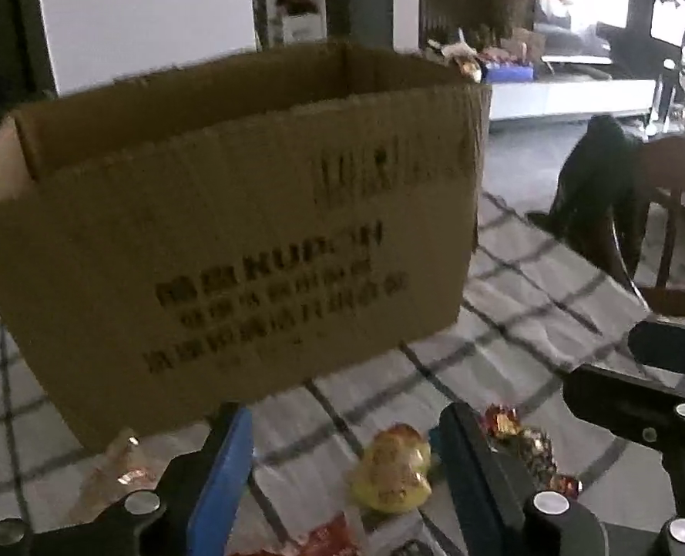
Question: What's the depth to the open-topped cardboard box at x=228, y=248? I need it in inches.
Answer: 7.2

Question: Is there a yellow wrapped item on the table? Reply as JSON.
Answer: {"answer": "yes"}

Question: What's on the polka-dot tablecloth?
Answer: The cloth is checked, not polka-dot.

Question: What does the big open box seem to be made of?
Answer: It seems to be made of brown corrugated cardboard.

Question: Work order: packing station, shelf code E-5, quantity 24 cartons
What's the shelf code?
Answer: E-5

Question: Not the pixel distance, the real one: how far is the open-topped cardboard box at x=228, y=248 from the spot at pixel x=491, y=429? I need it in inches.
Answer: 5.9

